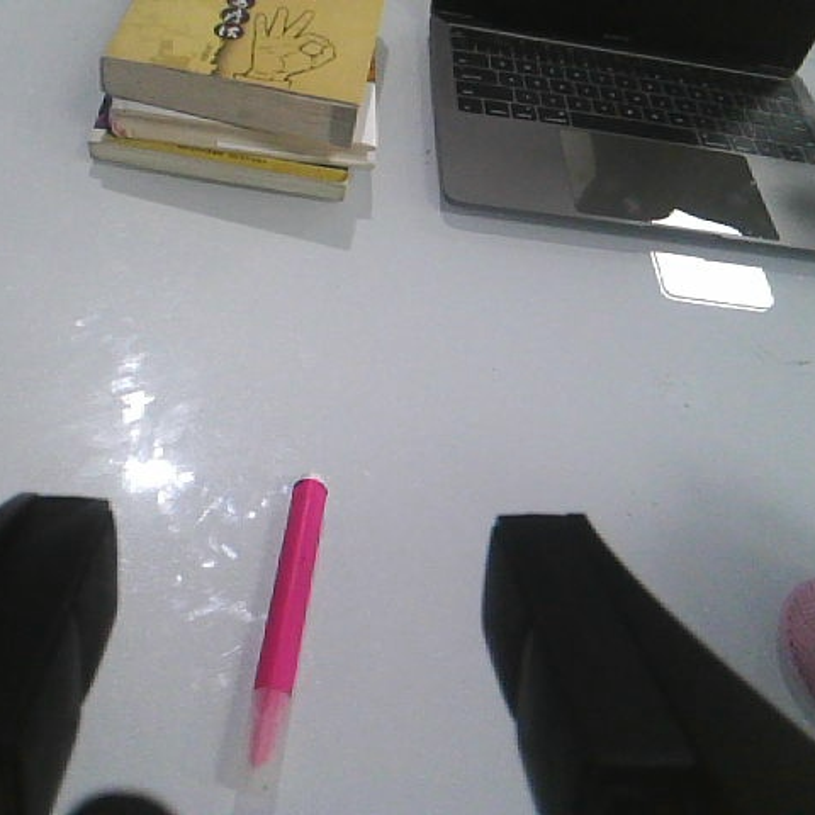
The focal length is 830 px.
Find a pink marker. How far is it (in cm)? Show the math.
Location: (275, 671)
Endpoints: (258, 775), (310, 475)
Size in pixels = √((310 − 258)² + (775 − 475)²) = 304 px
True size ≈ 12.1 cm
Distance = focal length × true size ÷ size in pixels = 830 × 12.1 ÷ 304 = 33.0 cm
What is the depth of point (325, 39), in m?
0.49
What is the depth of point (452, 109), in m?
0.57
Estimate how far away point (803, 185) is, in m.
0.58
